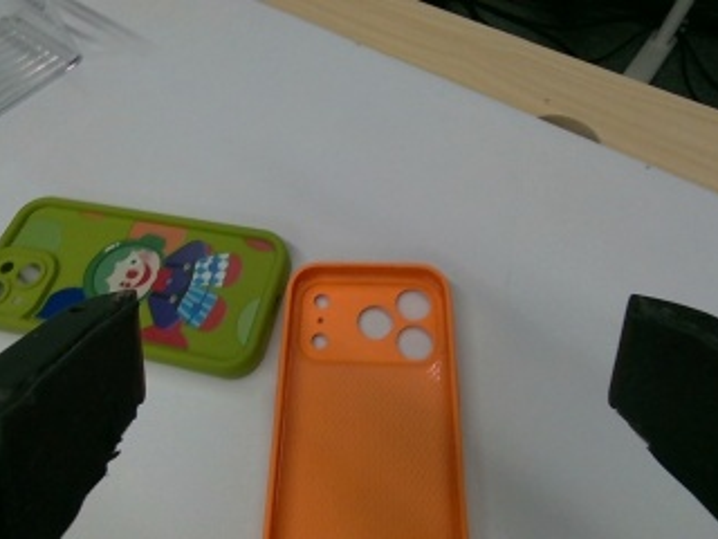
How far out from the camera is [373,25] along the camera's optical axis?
1.245 feet

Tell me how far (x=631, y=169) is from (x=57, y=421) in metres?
0.290

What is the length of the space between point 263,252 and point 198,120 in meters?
0.120

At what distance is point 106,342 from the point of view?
7.3 centimetres

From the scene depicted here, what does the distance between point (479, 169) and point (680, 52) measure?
57.20 inches

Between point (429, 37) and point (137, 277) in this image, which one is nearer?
point (137, 277)

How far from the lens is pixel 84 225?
24.5cm

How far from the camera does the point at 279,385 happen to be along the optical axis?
206 millimetres

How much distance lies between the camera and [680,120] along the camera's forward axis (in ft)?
1.049

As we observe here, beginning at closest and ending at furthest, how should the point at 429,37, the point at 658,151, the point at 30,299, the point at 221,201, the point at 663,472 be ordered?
the point at 663,472, the point at 30,299, the point at 221,201, the point at 658,151, the point at 429,37

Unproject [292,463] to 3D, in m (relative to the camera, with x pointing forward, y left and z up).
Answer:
(0.197, 0.027, -0.079)

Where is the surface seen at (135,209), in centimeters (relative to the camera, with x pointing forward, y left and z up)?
(24.8, 11.7, 3.1)

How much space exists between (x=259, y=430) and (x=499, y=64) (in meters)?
0.297

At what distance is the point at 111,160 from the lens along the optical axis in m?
0.285

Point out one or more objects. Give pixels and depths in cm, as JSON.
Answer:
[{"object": "orange phone case", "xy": [369, 427], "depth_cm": 20.4}, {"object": "green phone case", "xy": [131, 279], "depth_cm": 22.9}]

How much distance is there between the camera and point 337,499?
190 millimetres

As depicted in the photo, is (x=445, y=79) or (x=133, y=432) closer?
(x=133, y=432)

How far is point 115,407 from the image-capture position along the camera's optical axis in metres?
0.075
